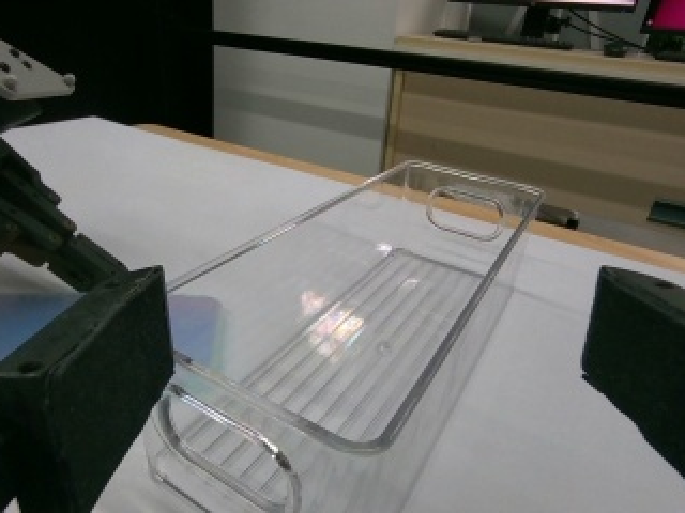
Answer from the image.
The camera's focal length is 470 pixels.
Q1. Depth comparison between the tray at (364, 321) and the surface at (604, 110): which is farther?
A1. The surface at (604, 110).

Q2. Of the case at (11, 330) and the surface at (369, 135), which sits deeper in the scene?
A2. The surface at (369, 135).

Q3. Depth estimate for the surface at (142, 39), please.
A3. 1422 mm.

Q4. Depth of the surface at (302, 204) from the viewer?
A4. 450 mm.

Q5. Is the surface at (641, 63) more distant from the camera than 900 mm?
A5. Yes.

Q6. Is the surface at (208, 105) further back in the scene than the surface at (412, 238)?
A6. Yes.

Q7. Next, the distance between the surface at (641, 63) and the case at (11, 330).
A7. 1382 mm.

